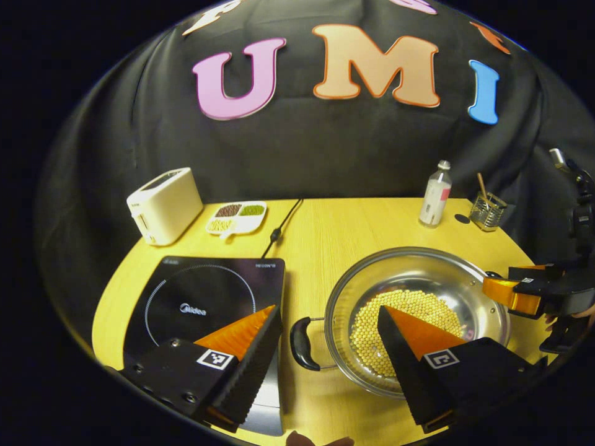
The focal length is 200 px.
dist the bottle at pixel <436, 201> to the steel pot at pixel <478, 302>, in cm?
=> 28.5 centimetres
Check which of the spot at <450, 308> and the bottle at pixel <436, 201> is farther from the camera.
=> The bottle at pixel <436, 201>
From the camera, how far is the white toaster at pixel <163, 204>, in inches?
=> 16.1 inches
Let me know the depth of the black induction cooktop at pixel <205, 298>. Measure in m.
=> 0.257 metres
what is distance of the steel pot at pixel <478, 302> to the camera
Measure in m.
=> 0.180 metres
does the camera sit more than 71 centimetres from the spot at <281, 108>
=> Nope
